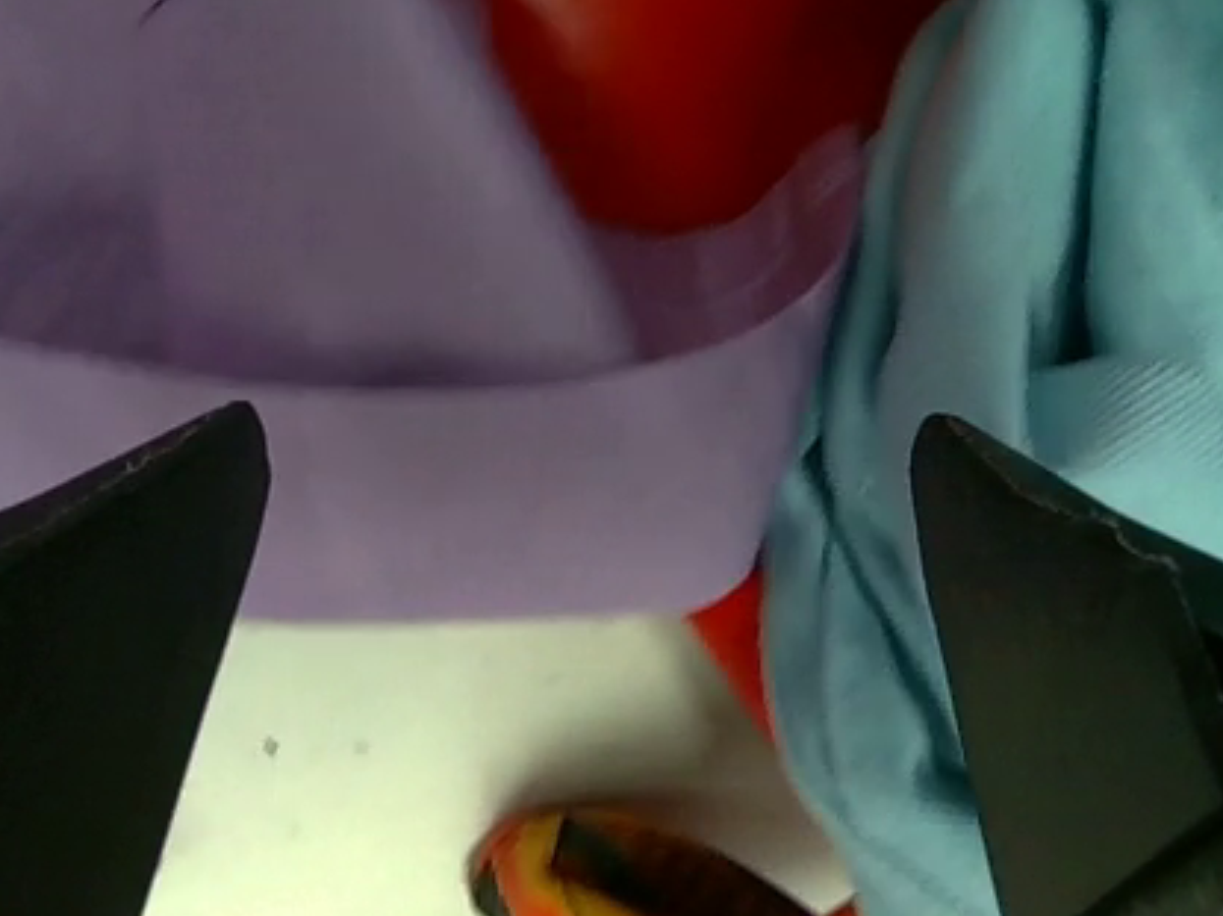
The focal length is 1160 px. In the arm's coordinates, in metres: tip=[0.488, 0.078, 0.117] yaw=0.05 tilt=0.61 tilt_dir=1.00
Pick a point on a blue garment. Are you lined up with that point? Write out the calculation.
Blue garment: pixel (1218, 222)
Where the gripper would land, going straight down: (515, 345)
Error right in the image ≈ 0.110 m
Error up in the image ≈ 0.015 m
Image right, in the arm's axes = (cos(yaw), sin(yaw)) = (cos(0.05), sin(0.05)) = (0.999, 0.050)
Image up, in the arm's axes = (-sin(yaw), cos(yaw)) = (-0.050, 0.999)
Move = error right × image right + error up × image up = 0.110 × (0.999, 0.050) + 0.015 × (-0.050, 0.999) = (0.109, 0.020) m
Target = tip + move = (0.488, 0.078) + (0.109, 0.020) = (0.597, 0.098) m
Length of the move = √(0.109² + 0.020²) = 0.111 m
Lined up (within 0.02 m)? 0.111 ≥ 0.02, so no
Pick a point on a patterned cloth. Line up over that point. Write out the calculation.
Patterned cloth: pixel (584, 885)
Where the gripper would land, going straight down: (515, 345)
Error right in the image ≈ 0.020 m
Error up in the image ≈ -0.158 m
Image right, in the arm's axes = (cos(yaw), sin(yaw)) = (cos(0.05), sin(0.05)) = (0.999, 0.050)
Image up, in the arm's axes = (-sin(yaw), cos(yaw)) = (-0.050, 0.999)
Move = error right × image right + error up × image up = 0.020 × (0.999, 0.050) + (-0.158) × (-0.050, 0.999) = (0.028, -0.157) m
Target = tip + move = (0.488, 0.078) + (0.028, -0.157) = (0.516, -0.079) m
Length of the move = √(0.028² + (-0.157)²) = 0.159 m
Lined up to begin with (within 0.02 m)? 0.159 ≥ 0.02, so no
